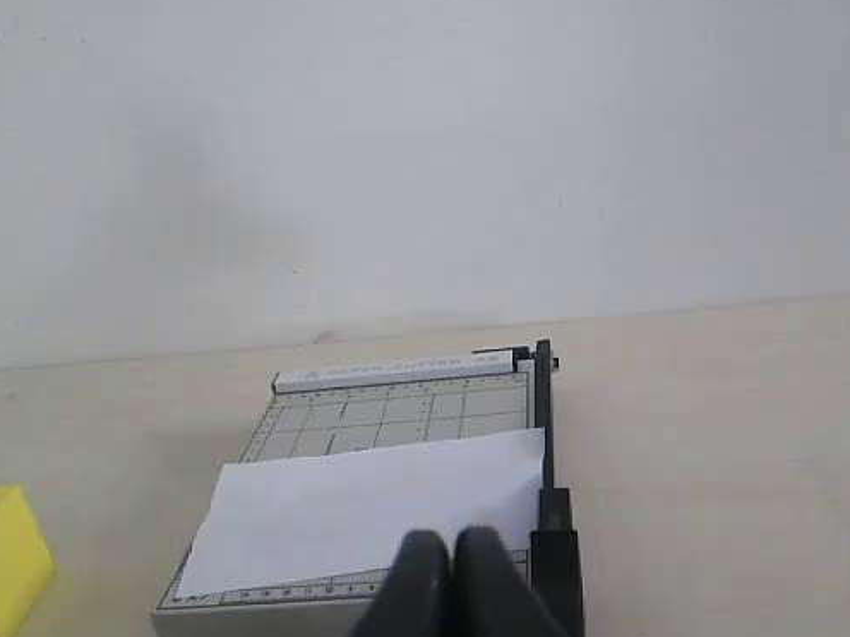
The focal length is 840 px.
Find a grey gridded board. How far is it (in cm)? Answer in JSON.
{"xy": [304, 617], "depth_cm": 38.3}
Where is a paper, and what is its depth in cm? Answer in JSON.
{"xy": [288, 519], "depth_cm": 43.9}
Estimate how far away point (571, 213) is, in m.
0.651
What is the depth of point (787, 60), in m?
0.582
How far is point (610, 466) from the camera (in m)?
0.503
